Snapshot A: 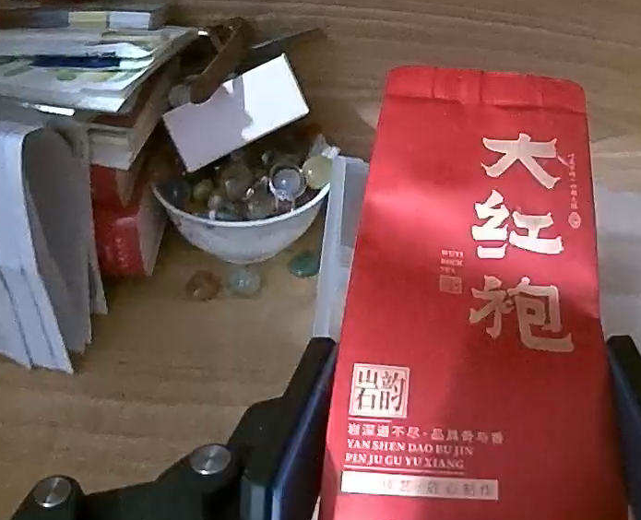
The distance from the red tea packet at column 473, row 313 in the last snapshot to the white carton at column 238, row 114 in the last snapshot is 21 cm.
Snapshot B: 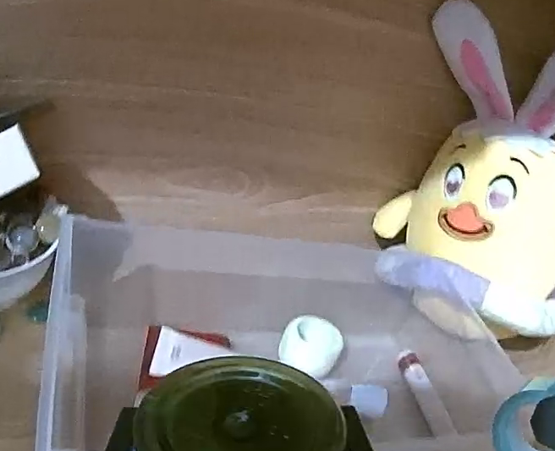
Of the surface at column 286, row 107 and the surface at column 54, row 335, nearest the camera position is the surface at column 54, row 335.
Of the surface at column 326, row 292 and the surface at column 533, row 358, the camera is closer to the surface at column 326, row 292.
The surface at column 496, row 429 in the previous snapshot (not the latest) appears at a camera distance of 9 cm.
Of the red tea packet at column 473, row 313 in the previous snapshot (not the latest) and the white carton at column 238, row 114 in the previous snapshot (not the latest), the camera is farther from the white carton.
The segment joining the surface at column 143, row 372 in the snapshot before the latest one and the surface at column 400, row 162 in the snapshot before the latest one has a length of 20 cm.
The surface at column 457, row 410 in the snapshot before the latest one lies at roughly 10 cm from the camera.
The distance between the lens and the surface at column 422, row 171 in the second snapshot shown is 48 cm.
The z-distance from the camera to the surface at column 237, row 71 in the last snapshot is 37 cm.
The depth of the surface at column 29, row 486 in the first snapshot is 22 cm.
